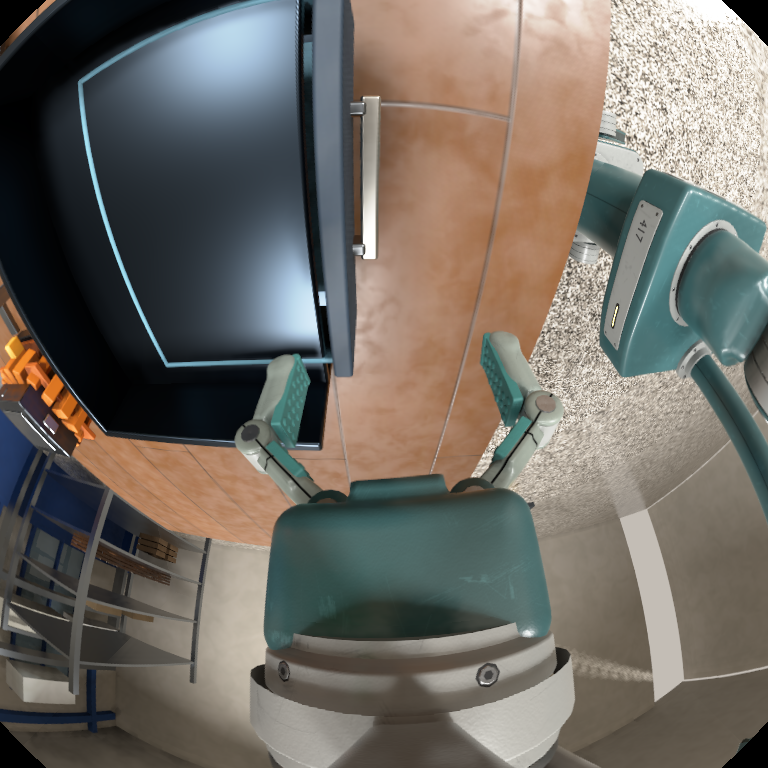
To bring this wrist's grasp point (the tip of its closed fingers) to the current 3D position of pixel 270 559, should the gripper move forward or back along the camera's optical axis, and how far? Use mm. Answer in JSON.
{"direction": "back", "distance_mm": 66}

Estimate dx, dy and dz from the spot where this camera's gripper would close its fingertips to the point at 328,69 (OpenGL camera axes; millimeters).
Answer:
(-22, 97, 54)

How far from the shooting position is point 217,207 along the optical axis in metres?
0.11

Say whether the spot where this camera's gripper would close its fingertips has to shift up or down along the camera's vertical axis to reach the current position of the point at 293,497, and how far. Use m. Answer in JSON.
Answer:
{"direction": "down", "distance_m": 0.043}

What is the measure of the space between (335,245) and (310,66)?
13.7 centimetres

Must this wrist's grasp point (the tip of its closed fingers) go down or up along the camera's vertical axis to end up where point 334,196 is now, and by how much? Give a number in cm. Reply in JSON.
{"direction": "up", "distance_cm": 6.1}

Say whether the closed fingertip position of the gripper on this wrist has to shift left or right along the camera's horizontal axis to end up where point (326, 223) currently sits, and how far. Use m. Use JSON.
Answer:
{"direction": "left", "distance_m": 0.026}

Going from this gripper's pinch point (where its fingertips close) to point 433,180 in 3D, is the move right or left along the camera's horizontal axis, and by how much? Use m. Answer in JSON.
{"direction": "right", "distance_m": 0.033}

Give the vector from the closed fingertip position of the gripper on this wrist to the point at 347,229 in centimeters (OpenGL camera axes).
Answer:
(-1.9, 5.7, -0.4)

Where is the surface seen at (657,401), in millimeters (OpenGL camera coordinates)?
(2243, -144, -1823)

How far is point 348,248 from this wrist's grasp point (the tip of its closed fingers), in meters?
0.06

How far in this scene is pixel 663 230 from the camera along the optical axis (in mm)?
203

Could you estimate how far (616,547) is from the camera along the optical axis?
4352 millimetres

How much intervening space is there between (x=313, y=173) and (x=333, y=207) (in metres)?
0.10

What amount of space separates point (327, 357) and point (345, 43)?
0.525ft

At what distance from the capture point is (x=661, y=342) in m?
0.31

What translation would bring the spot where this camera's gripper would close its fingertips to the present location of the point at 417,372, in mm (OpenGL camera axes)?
(33, 1, -214)

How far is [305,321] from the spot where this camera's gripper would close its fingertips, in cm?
6.2

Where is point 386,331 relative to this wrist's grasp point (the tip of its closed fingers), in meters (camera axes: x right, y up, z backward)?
(-0.001, 0.039, -0.172)

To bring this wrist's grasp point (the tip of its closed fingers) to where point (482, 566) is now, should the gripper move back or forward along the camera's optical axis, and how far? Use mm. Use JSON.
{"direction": "back", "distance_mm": 73}
